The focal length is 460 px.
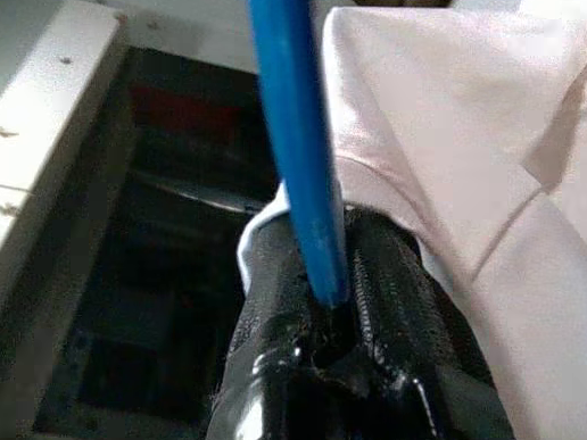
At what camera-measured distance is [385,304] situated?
63 millimetres

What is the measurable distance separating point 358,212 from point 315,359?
3.0 centimetres

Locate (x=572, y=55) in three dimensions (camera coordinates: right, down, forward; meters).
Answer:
(0.152, -0.090, 0.241)

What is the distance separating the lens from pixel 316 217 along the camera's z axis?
0.182ft

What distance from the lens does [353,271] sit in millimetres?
68

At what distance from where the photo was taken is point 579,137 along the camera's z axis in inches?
9.41

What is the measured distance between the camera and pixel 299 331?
61 mm

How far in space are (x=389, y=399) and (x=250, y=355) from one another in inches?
0.73

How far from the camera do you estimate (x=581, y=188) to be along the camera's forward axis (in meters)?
0.224

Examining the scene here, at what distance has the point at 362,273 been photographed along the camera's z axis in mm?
67

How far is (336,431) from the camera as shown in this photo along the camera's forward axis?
0.063 metres

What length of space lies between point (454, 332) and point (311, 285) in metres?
0.021

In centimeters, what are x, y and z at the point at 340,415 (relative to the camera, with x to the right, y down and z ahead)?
(0.6, 2.6, 6.3)

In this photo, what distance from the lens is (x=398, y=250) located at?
0.236 ft

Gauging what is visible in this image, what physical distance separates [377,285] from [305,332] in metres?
0.012

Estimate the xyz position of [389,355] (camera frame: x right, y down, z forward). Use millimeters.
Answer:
(12, 17, 59)
